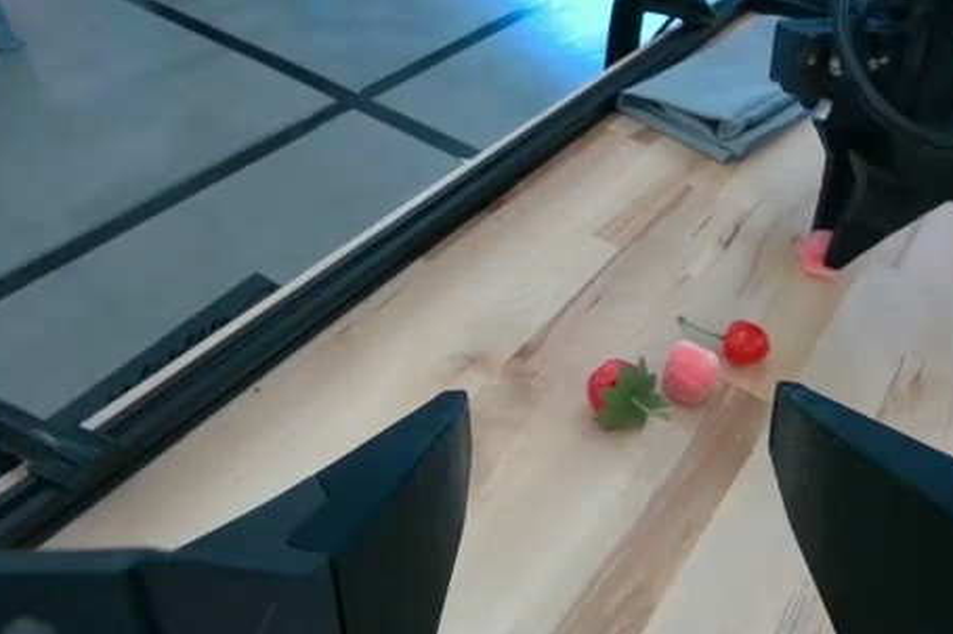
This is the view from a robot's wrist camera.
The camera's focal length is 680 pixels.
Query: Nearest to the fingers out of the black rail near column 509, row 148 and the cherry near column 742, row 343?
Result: the cherry
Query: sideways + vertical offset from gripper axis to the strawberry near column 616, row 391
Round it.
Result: 2 cm to the right and 10 cm down
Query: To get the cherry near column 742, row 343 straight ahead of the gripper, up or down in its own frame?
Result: down
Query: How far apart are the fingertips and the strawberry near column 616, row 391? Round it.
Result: 22 cm
